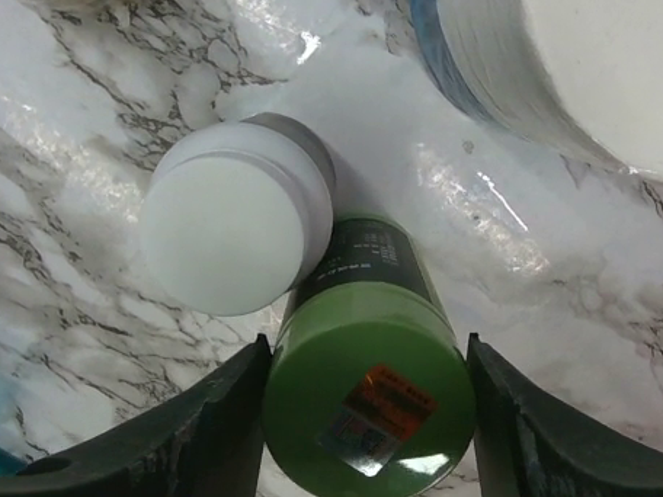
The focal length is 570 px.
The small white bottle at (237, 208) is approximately 5 centimetres in width.
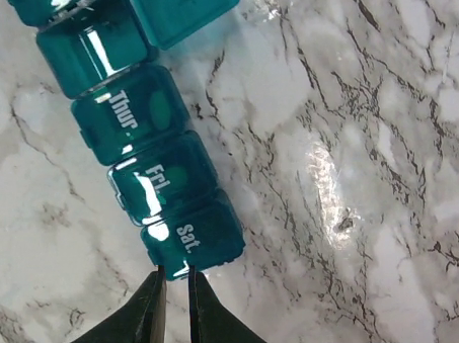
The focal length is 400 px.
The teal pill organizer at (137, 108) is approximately 3 centimetres in width.
